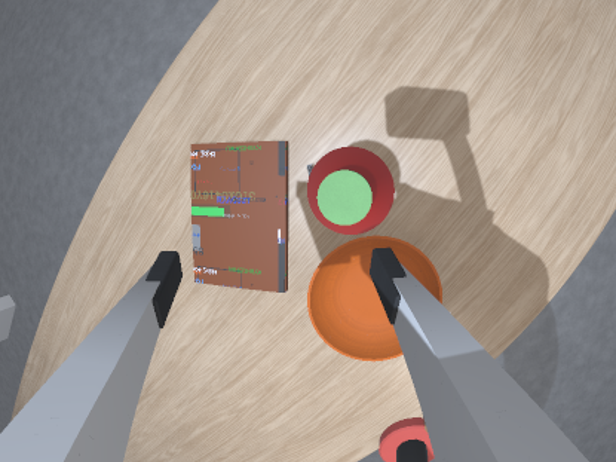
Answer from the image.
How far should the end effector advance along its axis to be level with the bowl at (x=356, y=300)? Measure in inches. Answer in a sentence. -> The approach depth from the fingertips to the bowl is about 7.3 inches.
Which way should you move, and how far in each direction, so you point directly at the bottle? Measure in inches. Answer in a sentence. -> Getting the TCP in line with the bottle takes 1.6 inches to the right and 0.4 inches up.
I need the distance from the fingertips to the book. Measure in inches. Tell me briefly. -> Straight-line range from the fingertips to the book: 10.2 inches.
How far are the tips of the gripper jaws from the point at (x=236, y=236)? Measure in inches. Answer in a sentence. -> The separation between the fingertips and the point at (x=236, y=236) measures 10.4 inches.
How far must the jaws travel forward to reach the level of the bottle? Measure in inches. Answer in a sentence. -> The gripper's remaining advance to be level with the bottle is 2.2 inches.
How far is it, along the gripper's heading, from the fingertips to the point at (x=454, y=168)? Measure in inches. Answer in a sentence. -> The approach-axis offset between the TCP and the point at (x=454, y=168) is 8.1 inches.
